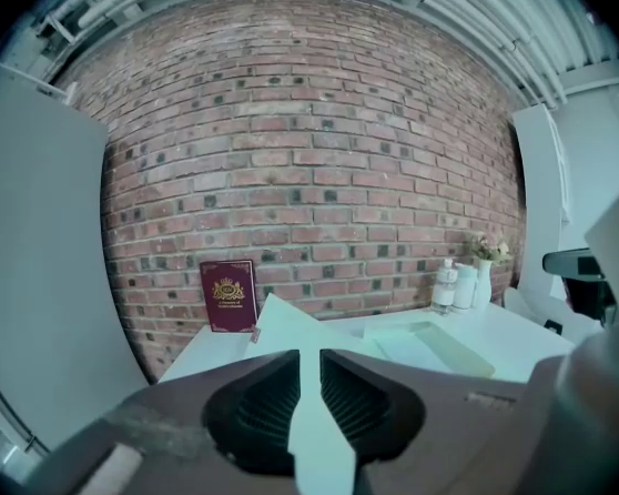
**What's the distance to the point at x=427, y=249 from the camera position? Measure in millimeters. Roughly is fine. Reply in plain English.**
It's roughly 563 mm from the lens.

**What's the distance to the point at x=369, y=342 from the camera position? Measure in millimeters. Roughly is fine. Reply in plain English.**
It's roughly 393 mm from the lens.

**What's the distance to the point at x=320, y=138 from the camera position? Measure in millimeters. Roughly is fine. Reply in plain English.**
It's roughly 474 mm from the lens.

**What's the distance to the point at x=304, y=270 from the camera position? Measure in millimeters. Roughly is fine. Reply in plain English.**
It's roughly 510 mm from the lens.

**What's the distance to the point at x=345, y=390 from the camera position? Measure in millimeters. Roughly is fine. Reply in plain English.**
It's roughly 68 mm from the lens.

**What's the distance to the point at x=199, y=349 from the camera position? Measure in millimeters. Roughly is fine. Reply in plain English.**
It's roughly 356 mm from the lens.

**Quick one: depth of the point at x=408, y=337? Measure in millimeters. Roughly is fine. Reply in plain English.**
I'd say 394 mm.

